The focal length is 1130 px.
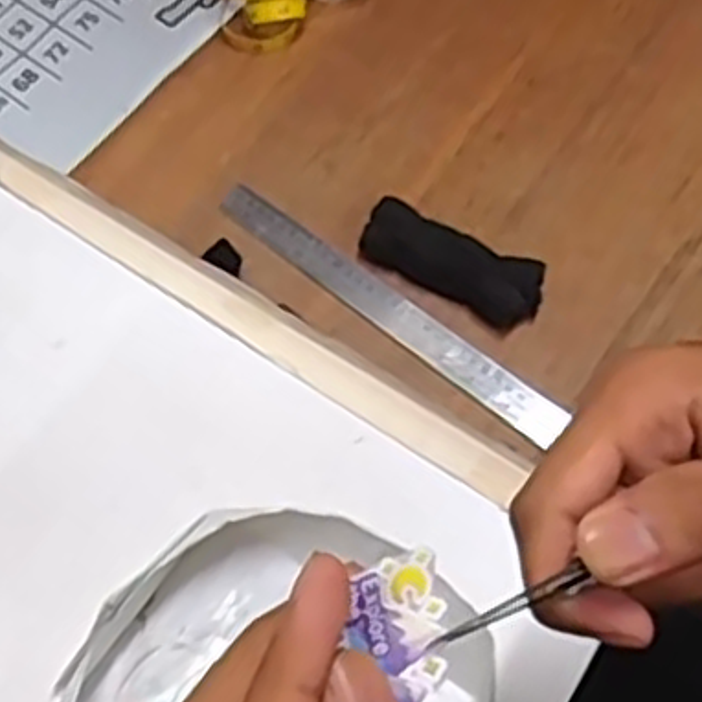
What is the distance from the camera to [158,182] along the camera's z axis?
837mm

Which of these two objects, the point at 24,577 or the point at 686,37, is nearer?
the point at 24,577

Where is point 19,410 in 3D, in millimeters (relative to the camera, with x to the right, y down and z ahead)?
(-167, 30, 576)

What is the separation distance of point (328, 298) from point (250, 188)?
110mm

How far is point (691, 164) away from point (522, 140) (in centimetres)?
12.7

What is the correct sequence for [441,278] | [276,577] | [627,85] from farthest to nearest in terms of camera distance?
[627,85], [441,278], [276,577]

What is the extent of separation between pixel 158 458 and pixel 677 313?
0.400 metres

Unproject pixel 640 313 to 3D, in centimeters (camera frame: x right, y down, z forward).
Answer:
(20.3, -2.7, 79.2)

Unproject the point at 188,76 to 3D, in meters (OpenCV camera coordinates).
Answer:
(-0.127, -0.214, 0.879)

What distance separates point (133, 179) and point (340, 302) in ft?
0.620

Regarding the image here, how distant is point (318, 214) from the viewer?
0.826 meters

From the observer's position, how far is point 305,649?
0.733ft

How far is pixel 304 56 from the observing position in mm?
873

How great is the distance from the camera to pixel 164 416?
577 mm

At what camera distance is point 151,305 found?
59.5cm

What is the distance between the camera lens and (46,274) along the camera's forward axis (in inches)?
23.73

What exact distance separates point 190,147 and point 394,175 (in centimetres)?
15.6

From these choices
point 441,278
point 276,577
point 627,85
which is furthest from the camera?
point 627,85

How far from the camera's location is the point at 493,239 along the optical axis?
0.805 m

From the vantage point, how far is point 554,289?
796 mm

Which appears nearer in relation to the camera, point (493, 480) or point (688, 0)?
point (493, 480)

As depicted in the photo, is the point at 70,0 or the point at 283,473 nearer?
the point at 283,473

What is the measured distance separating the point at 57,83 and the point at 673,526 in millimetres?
725
